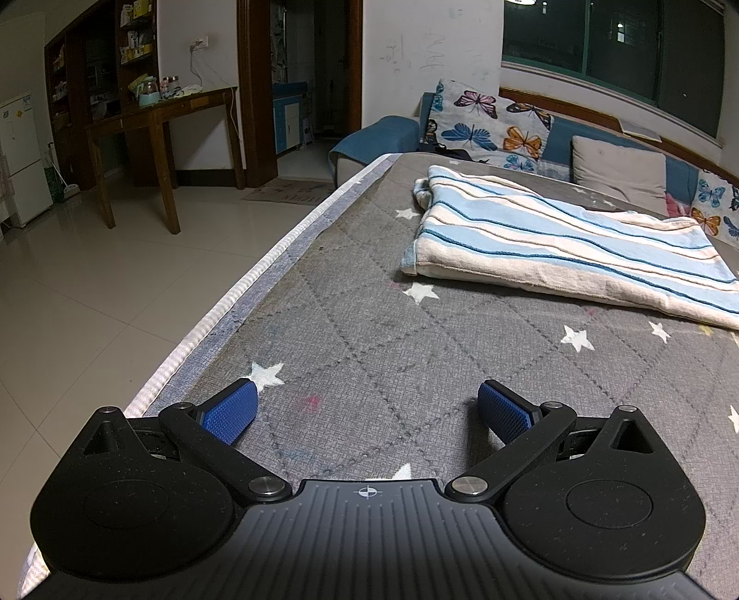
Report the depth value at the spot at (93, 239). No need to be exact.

1.84 meters

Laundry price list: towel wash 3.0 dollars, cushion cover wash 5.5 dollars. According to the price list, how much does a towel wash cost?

3.0 dollars

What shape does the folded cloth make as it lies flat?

Roughly a rectangle

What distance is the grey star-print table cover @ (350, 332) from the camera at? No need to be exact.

0.20 meters

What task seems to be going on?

Folding or handling a cloth

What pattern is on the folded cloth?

Stripes

